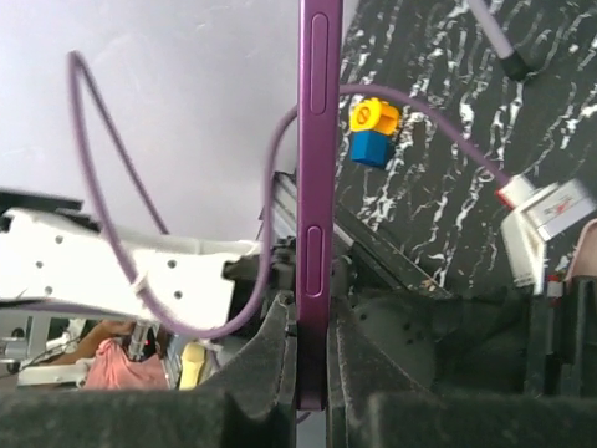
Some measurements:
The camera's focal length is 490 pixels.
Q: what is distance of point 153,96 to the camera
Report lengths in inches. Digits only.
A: 29.6
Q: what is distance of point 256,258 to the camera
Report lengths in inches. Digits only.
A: 12.9
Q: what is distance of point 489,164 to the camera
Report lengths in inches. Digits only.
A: 18.9
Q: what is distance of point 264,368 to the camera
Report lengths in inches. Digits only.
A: 3.5
